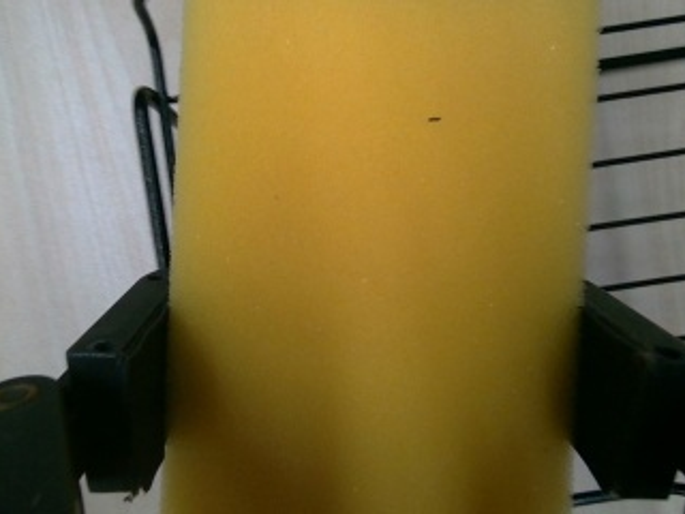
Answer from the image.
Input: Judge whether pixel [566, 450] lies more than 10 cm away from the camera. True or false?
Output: false
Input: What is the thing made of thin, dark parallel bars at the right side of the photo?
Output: It is a black wire rack.
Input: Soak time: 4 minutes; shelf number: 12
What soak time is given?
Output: The soak time given is 4 minutes.
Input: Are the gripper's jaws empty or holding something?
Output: Holding something
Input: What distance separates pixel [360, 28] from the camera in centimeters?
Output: 6.3 cm
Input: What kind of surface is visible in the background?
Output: A pale, wood-grain surface
